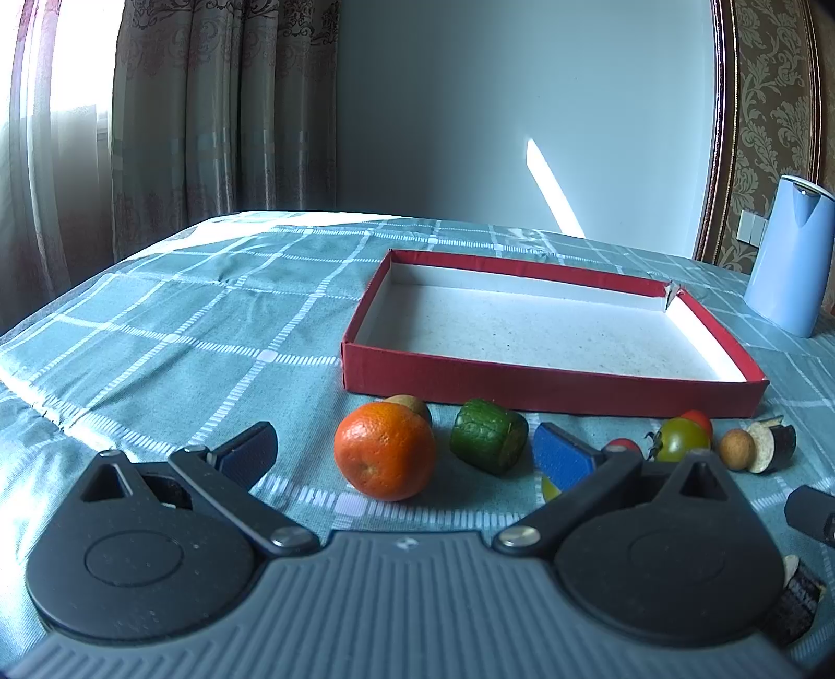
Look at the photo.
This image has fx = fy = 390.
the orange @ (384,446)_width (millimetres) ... 42
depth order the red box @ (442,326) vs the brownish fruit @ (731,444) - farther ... red box
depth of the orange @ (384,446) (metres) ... 0.148
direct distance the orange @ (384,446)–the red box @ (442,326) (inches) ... 6.7
